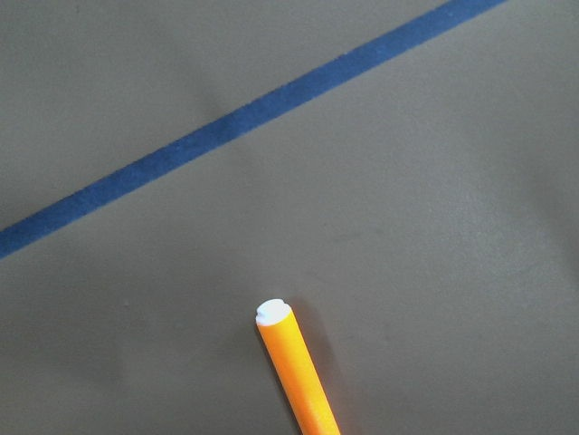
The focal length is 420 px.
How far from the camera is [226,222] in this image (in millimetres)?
178

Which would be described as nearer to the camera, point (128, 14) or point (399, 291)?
point (128, 14)

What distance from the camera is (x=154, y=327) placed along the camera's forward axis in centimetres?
18.3

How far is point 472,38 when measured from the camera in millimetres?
173

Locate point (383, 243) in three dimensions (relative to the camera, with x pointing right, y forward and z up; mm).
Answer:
(41, 183, -10)

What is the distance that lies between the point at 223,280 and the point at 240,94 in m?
0.078

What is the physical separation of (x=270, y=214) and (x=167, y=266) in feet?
0.160

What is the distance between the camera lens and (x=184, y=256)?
179 millimetres

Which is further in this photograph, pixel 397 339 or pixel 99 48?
pixel 397 339

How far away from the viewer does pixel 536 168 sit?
0.182 metres

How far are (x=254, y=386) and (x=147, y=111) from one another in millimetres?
127

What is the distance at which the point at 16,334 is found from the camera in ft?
0.588

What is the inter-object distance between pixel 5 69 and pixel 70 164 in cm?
4.3

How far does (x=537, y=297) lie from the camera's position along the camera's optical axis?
0.628 feet

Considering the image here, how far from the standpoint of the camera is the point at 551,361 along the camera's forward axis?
0.197 metres

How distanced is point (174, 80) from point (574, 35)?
16.7 centimetres

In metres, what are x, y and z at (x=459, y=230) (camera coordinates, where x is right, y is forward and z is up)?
(0.074, 0.185, -0.005)

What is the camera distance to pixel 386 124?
0.176m

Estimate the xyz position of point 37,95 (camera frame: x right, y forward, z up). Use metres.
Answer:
(-0.100, 0.165, 0.049)

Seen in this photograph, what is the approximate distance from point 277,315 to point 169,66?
10.9 centimetres
